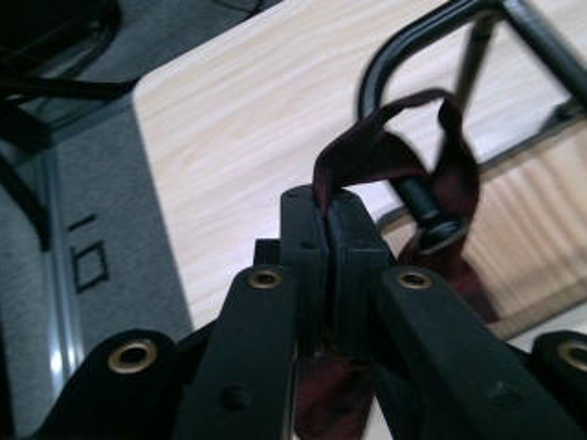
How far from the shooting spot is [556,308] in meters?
0.238

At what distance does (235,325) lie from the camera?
64 millimetres

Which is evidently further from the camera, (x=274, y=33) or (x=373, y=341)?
(x=274, y=33)

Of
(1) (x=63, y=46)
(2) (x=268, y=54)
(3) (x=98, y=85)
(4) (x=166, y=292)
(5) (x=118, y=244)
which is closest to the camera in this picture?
(2) (x=268, y=54)

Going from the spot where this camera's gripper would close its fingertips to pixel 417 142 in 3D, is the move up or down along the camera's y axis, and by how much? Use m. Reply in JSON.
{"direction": "up", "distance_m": 0.065}

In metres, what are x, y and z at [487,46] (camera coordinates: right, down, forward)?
(0.062, -0.055, 0.127)

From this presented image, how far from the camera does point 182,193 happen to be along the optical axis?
1.112ft

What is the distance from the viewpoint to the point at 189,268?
316mm

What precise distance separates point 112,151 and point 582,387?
1.313 meters

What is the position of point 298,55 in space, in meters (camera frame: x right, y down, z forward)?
(0.004, -0.144, 0.347)

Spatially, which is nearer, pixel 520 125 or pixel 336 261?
pixel 336 261

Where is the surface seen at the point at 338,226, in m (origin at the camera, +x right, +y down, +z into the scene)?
(0.011, 0.002, 0.096)

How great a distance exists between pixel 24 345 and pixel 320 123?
1171 mm

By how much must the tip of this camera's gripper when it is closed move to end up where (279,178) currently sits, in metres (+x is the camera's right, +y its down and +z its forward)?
(-0.020, -0.039, 0.206)

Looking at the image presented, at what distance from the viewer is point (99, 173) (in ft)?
3.912

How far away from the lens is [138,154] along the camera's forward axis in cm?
117.1

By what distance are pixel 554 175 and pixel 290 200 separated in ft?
0.722

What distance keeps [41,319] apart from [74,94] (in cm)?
66.8

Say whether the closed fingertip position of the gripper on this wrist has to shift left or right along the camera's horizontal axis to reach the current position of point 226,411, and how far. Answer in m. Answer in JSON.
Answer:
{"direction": "left", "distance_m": 0.017}

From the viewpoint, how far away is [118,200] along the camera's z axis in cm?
114.6

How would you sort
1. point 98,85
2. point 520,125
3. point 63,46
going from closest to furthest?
point 520,125 < point 98,85 < point 63,46

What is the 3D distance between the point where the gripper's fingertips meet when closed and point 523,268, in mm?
190

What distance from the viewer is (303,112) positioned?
330mm

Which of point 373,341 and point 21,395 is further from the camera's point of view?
point 21,395

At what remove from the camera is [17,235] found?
1.208 m

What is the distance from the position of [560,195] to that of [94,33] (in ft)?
4.996
